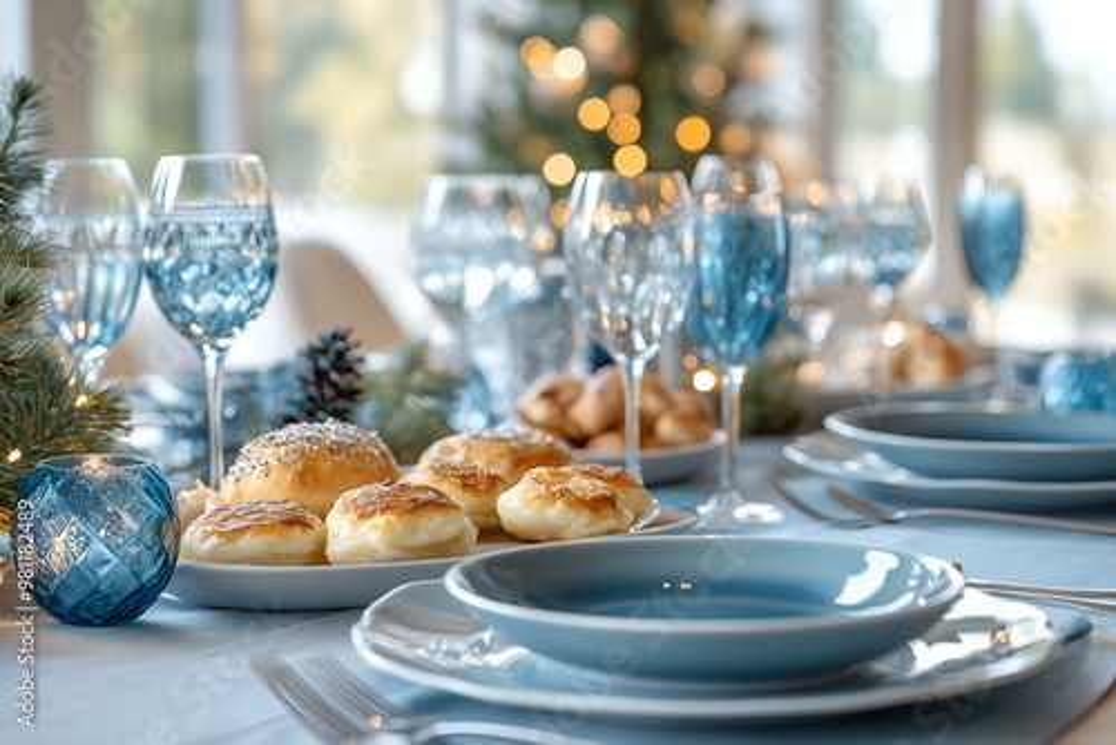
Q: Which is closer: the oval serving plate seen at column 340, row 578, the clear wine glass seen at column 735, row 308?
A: The oval serving plate
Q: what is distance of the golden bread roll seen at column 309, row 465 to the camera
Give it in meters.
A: Around 1.180m
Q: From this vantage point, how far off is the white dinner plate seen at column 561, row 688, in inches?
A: Around 36.6in
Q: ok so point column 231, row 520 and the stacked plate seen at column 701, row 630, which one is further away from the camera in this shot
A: Point column 231, row 520
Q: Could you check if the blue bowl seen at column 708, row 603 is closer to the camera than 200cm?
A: Yes
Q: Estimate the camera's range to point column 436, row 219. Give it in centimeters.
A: Around 169.6cm
